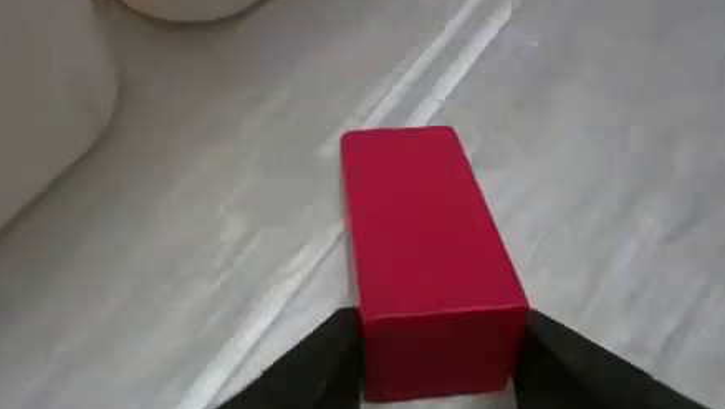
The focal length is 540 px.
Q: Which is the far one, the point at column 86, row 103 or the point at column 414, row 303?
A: The point at column 86, row 103
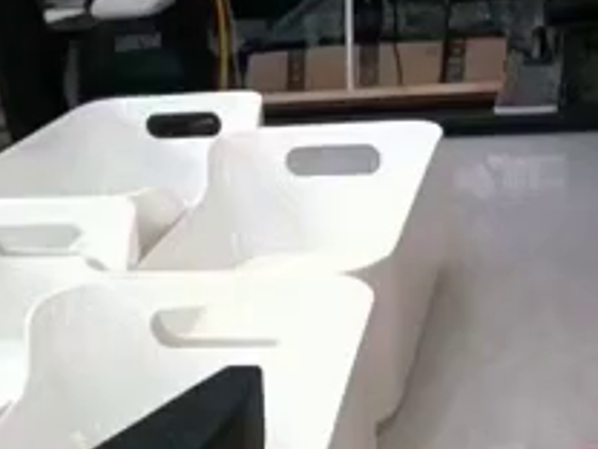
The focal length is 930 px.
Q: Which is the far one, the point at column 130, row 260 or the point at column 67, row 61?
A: The point at column 67, row 61
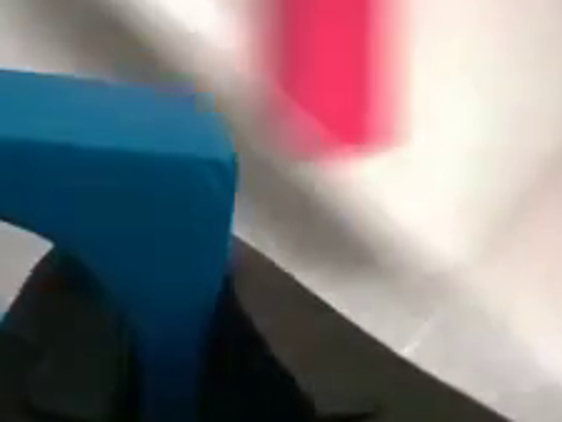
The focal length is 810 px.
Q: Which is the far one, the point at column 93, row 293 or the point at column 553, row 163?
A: The point at column 553, row 163
